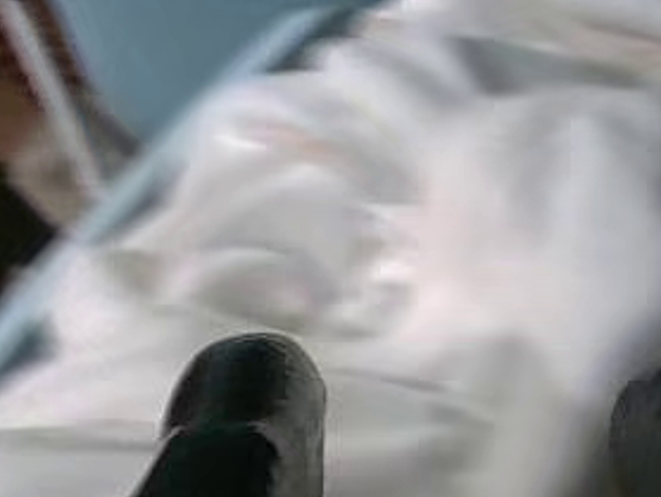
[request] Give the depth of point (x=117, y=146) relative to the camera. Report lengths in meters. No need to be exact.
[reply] 1.01m.
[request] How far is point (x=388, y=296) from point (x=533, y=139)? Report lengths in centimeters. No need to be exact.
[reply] 3cm.
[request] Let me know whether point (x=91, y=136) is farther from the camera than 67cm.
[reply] Yes.
